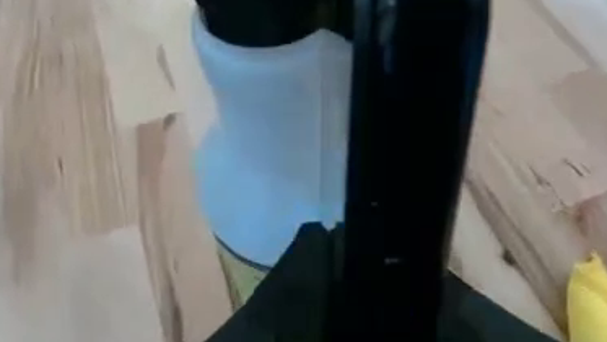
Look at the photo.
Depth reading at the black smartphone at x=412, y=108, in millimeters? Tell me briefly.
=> Roughly 53 mm.
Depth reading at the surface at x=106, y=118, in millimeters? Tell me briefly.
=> Roughly 352 mm.
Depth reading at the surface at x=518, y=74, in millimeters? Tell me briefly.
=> Roughly 346 mm.
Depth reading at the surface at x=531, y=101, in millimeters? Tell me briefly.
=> Roughly 332 mm.
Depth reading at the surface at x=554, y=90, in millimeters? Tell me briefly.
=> Roughly 336 mm.
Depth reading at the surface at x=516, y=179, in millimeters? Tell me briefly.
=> Roughly 302 mm.
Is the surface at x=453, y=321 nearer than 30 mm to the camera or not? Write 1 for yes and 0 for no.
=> 0
